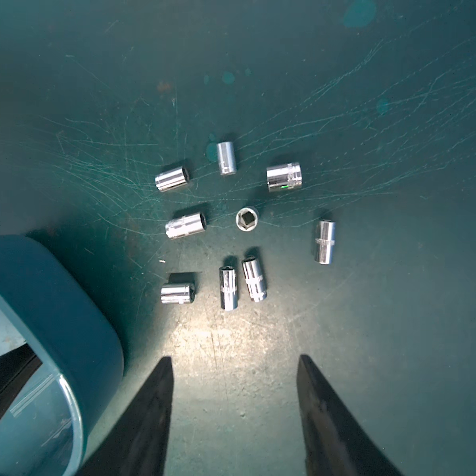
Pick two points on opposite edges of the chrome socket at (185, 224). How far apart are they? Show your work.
Real size ~ 2.8 cm
Edge pixels: (165, 230), (205, 220)
Size in pixels = sqrt((205 - 165)**2 + (230 - 220)**2) = 41 px
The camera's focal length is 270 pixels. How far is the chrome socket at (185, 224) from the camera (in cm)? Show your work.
Depth = focal length * real size / size in pixels = 270 * 2.8 / 41 = 18.4 cm
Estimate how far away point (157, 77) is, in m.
0.18
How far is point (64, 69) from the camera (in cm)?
19.4
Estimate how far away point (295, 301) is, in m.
0.18
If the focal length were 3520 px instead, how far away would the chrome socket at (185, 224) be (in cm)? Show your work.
Depth = focal length * real size / size in pixels = 3520 * 2.8 / 41 = 240.4 cm
